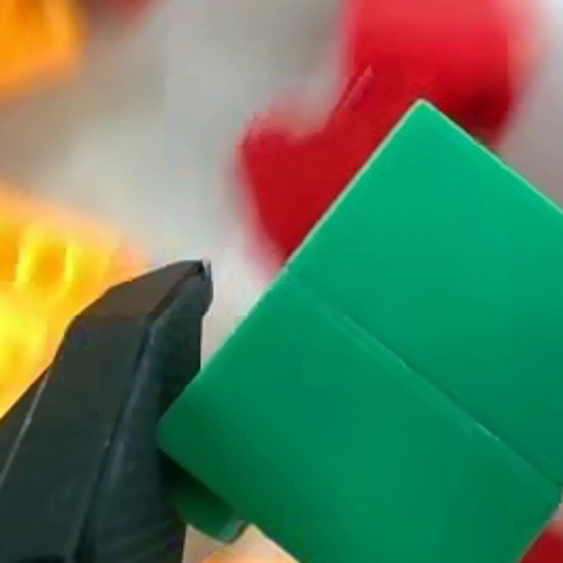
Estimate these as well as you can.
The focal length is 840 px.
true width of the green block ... 33 mm.
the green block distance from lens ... 77 mm.
